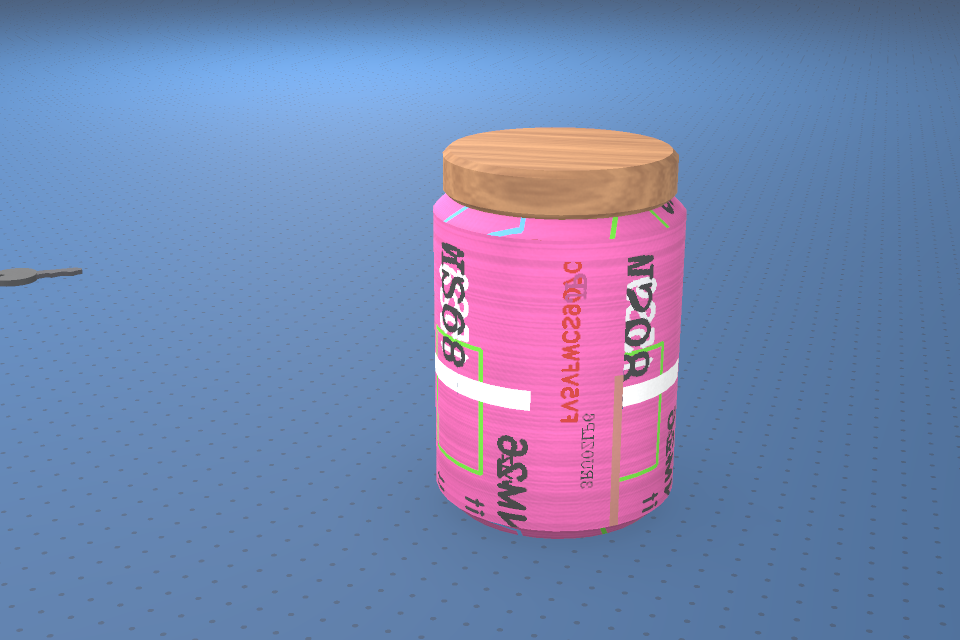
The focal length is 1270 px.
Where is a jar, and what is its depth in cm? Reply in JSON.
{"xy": [557, 328], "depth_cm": 38.5}
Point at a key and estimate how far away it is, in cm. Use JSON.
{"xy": [32, 275], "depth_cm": 68.6}
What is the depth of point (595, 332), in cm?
38.7
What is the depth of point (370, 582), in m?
0.389
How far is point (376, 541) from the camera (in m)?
0.414
